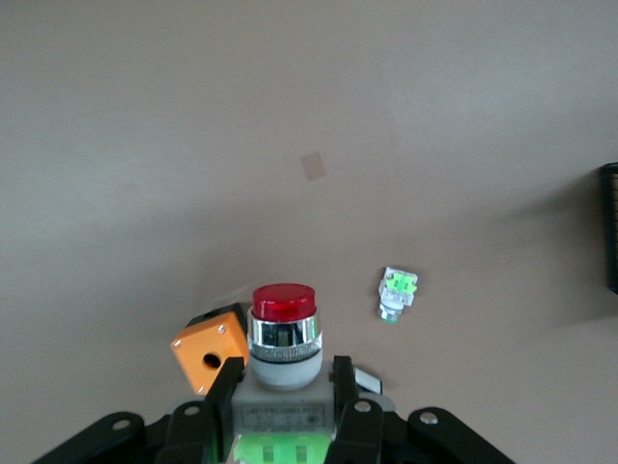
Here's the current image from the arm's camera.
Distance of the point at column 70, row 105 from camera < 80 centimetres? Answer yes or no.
Yes

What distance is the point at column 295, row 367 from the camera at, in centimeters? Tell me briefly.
About 13 centimetres.

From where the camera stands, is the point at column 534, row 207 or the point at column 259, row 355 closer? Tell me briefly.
Going with the point at column 259, row 355.

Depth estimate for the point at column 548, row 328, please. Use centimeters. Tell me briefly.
Around 47 centimetres.

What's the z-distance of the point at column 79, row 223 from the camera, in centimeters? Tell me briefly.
Estimated at 46 centimetres.

